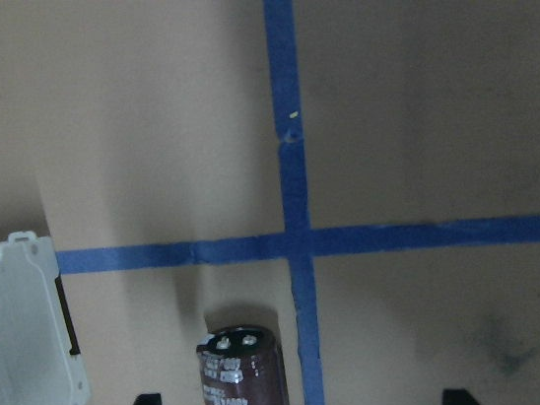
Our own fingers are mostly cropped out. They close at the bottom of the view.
<question>In a straight line, how far is the white circuit breaker from the fingertips?</question>
<answer>4 in</answer>
<question>aim check on the capacitor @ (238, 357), tolerance 2 in
Yes or no?</question>
<answer>yes</answer>
